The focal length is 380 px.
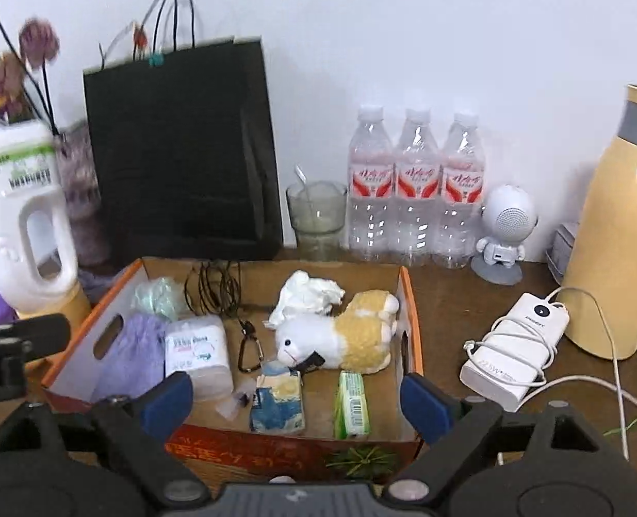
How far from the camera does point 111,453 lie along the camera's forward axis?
0.215ft

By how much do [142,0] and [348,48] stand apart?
32.8 centimetres

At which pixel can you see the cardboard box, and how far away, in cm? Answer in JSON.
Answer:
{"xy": [412, 330], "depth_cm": 33.1}

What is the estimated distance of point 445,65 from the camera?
449 millimetres

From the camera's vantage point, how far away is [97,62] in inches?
19.70

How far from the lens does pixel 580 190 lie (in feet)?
1.618

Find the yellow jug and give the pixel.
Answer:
[627,246]

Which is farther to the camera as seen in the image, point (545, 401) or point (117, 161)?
point (117, 161)

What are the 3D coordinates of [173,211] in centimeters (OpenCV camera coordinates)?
(-20.1, -6.7, 50.4)

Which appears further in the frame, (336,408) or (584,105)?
(584,105)

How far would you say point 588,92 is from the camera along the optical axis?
41.4cm

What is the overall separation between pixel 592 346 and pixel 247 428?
0.403 meters

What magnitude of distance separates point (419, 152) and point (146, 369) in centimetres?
41.9

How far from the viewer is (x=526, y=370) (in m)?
0.327

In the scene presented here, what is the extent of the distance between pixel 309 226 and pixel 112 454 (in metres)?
0.491

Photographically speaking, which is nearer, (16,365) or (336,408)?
(16,365)

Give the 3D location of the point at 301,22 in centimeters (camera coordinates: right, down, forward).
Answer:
(-1.9, -32.1, 45.0)

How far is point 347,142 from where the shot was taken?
533 millimetres

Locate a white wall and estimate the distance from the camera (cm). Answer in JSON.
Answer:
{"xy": [401, 19], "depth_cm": 42.7}

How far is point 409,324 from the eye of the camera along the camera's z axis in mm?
354
